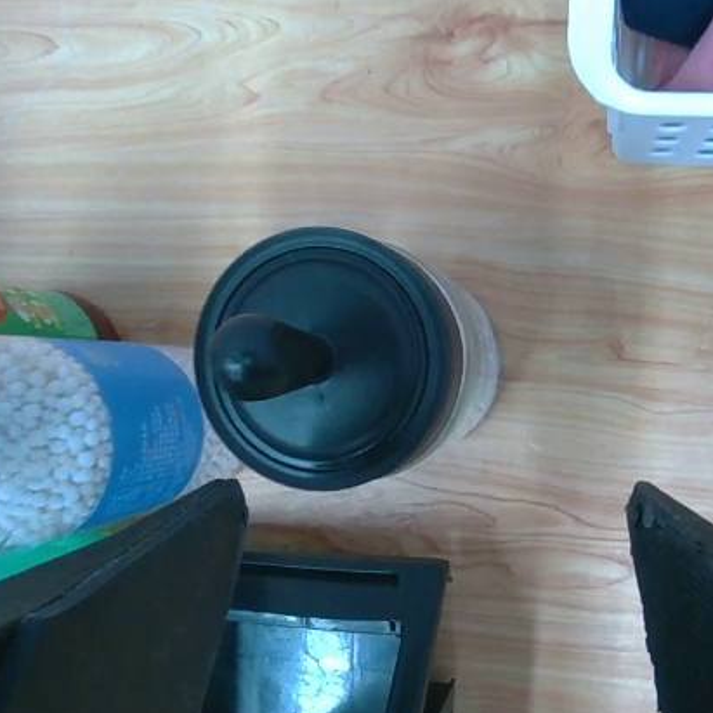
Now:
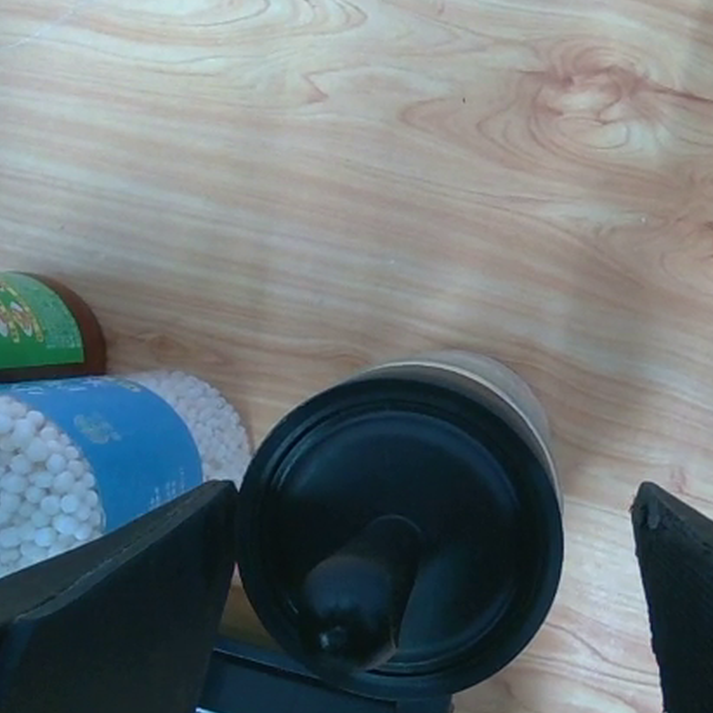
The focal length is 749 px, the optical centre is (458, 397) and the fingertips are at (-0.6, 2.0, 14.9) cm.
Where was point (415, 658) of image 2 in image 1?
[350, 451]
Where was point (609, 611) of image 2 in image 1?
[582, 479]
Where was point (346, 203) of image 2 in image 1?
[291, 178]
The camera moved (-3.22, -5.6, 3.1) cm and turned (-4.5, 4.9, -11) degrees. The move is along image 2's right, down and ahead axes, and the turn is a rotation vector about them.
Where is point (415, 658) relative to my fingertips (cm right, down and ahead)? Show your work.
Match in image 1: (350, 451)
Lens distortion: small
Without the rotation = (350, 451) rotated by (4.5, -4.9, 11) degrees = (281, 365)
Parallax in y = 365 - 658 = -293 px
Pixels from centre = 365 - 397 = -32 px
Depth = (focal length * move down - pixels from centre * move ahead) / parallax = (749 * (-5.6) - (-32) * 3.1) / (-293) = (-4194.4 - (-99.2)) / (-293) = -4095.2 / (-293) = 14.0 cm
Right of the camera = (x - centre x) * depth / focal length = (415 - 458) * 14.0 / 749 = -0.8 cm
Down from the camera = (y - centre y) * depth / focal length = (658 - 397) * 14.0 / 749 = 4.9 cm
Offset = (right, down, depth) - fingertips = (-0.8, 4.9, 14.0) - (-0.6, 2.0, 14.9) = (-0.2, 2.9, -0.9) cm
Is that point where the fingertips would close? maybe
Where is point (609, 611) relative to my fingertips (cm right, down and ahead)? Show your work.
Match in image 1: (582, 479)
Lens distortion: small
Without the rotation = (582, 479) rotated by (4.5, -4.9, 11) degrees = (505, 435)
Parallax in y = 435 - 611 = -176 px
Pixels from centre = 435 - 397 = 38 px
Depth = (focal length * move down - pixels from centre * move ahead) / parallax = (749 * (-5.6) - 38 * 3.1) / (-176) = (-4194.4 - 117.8) / (-176) = -4312.2 / (-176) = 24.5 cm
Right of the camera = (x - centre x) * depth / focal length = (609 - 458) * 24.5 / 749 = 4.9 cm
Down from the camera = (y - centre y) * depth / focal length = (611 - 397) * 24.5 / 749 = 7.0 cm
Offset = (right, down, depth) - fingertips = (4.9, 7.0, 24.5) - (-0.6, 2.0, 14.9) = (5.5, 5.0, 9.6) cm
Is that point where the fingertips would close? no
